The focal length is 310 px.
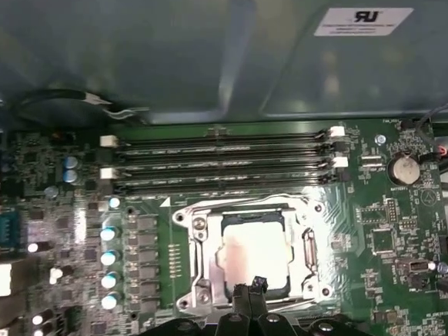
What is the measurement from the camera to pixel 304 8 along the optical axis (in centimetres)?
10.1

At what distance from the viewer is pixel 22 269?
178mm

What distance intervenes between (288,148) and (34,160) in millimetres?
171

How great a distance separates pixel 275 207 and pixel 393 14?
0.130 m

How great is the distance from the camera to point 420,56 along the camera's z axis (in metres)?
0.138

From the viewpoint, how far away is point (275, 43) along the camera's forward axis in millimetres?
122

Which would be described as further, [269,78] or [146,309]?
[146,309]

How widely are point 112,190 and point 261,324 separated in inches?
4.79

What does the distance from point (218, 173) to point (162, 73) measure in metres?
0.083

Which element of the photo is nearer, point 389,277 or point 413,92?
point 413,92

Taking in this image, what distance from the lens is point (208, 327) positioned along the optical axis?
0.105 metres

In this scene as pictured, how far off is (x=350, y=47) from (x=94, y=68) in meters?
0.112

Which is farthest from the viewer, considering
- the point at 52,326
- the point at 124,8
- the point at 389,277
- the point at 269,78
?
the point at 389,277

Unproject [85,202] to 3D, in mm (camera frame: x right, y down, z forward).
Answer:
(-91, 23, 201)

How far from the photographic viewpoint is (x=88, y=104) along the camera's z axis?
172 mm

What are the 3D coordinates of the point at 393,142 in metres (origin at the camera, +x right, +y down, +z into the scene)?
(0.125, -0.019, 0.223)

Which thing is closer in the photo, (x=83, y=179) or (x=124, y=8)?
(x=124, y=8)

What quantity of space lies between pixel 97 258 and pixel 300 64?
16.7 cm

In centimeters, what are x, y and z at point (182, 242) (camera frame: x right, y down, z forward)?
(-2.8, 4.9, 20.1)

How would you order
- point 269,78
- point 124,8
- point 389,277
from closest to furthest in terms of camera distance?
point 124,8
point 269,78
point 389,277

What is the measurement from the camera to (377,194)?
216 mm

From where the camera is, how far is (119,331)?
0.190 metres

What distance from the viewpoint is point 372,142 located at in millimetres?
222
